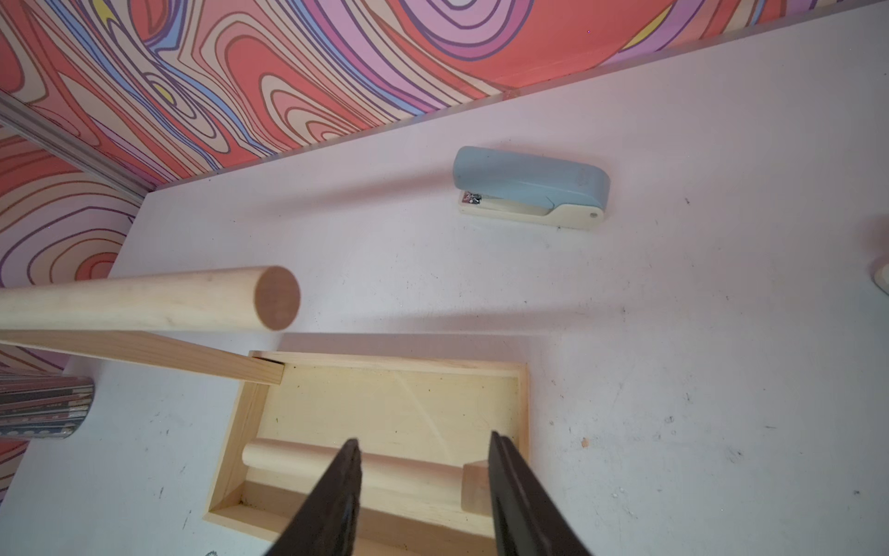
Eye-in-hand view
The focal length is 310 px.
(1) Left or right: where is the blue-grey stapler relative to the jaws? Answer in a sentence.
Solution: The lateral correction needed for the blue-grey stapler is to the right.
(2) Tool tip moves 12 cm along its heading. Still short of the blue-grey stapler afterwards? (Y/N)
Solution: Y.
